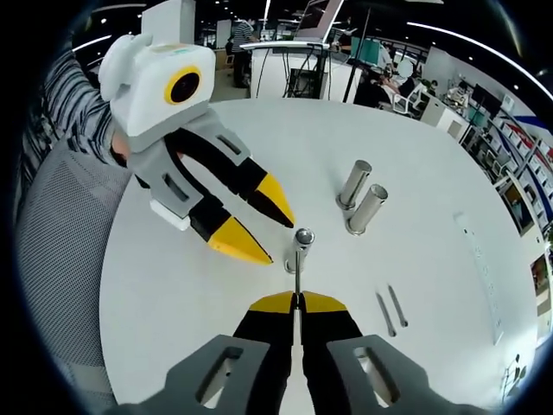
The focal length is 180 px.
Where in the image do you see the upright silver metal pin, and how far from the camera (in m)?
[302,239], 0.122 m

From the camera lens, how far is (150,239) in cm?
16.9

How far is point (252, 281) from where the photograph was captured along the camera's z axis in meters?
0.16

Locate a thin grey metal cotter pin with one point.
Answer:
(297, 272)

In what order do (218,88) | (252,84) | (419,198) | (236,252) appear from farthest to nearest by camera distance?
(218,88)
(252,84)
(419,198)
(236,252)

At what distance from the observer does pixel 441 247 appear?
199 mm

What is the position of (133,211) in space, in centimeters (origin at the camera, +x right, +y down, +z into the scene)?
(-21.3, 0.0, 18.6)

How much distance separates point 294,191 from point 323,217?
0.05m

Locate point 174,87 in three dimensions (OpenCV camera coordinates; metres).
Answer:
(-0.064, -0.070, 0.071)

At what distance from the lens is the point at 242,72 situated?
264.5 cm

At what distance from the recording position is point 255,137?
299 millimetres

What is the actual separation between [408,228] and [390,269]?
7.4cm

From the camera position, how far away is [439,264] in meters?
0.18

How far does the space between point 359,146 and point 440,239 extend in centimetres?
22.4

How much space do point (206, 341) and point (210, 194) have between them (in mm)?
127

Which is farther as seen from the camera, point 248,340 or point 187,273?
point 187,273

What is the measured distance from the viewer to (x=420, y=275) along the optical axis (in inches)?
6.80

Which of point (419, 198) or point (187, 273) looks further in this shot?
point (419, 198)

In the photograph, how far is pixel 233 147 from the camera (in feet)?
0.46
